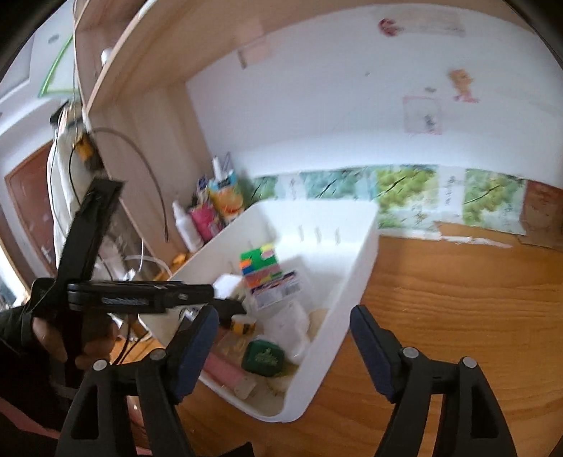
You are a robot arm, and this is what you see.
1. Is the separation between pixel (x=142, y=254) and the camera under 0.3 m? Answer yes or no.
No.
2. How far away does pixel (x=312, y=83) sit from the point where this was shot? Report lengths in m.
0.375
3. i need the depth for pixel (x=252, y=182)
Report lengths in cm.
59.5
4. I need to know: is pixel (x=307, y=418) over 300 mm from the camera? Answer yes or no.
No.
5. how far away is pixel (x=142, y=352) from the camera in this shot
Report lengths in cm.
27.9
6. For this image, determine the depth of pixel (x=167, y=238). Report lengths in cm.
47.2
